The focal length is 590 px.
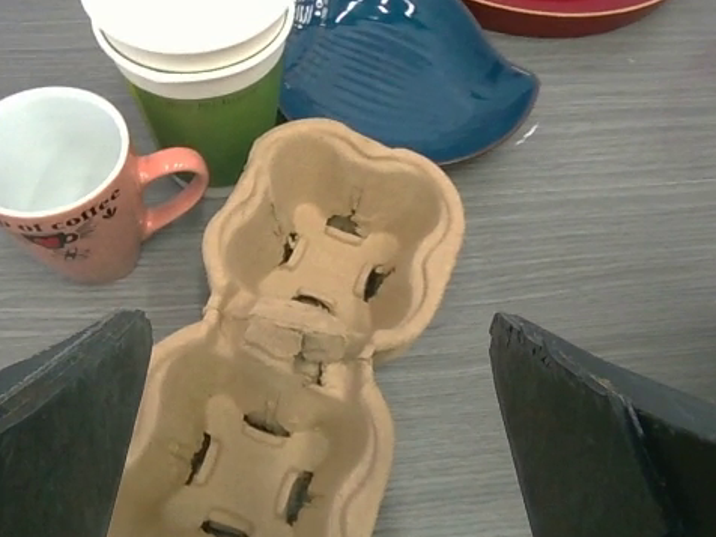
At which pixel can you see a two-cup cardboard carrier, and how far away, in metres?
(303, 345), 0.228 metres

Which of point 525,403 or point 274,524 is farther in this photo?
point 274,524

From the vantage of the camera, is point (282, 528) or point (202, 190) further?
point (202, 190)

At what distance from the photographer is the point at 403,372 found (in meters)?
0.304

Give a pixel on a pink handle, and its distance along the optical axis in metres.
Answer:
(196, 169), 0.268 metres

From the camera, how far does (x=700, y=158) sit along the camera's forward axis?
1.272 feet

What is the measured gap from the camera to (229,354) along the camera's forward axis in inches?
9.32

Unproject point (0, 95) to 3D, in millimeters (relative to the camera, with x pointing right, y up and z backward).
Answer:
(-224, 108, -355)

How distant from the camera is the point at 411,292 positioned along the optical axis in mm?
247

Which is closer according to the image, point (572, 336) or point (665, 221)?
point (572, 336)

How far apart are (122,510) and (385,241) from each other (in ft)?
0.545

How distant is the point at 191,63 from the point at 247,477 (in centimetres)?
17.2

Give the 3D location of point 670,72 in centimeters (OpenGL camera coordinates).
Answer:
(22.0, 13.8, -42.0)

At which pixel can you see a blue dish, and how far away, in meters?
(406, 56), 0.390 meters

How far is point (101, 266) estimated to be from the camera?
28.2 centimetres

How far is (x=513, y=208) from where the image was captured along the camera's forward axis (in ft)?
1.167

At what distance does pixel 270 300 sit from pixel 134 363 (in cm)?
10.3

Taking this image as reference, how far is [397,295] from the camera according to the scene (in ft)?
0.851

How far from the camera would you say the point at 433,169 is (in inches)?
10.72

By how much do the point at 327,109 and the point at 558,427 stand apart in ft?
0.950
